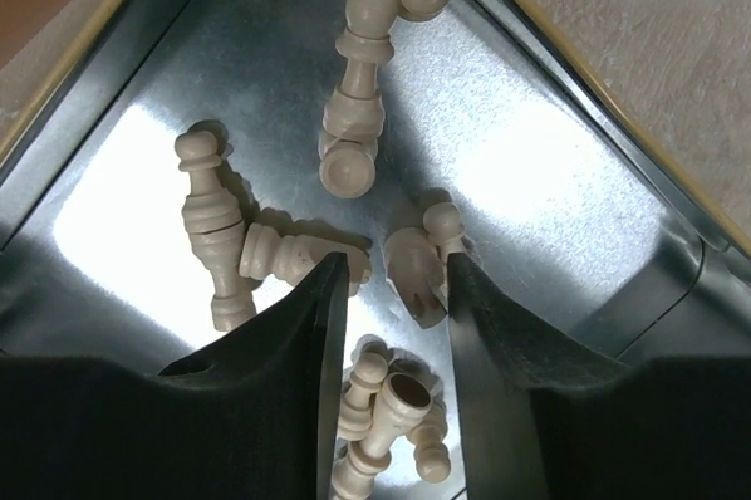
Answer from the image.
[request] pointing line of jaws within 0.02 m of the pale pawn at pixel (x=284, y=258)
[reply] No
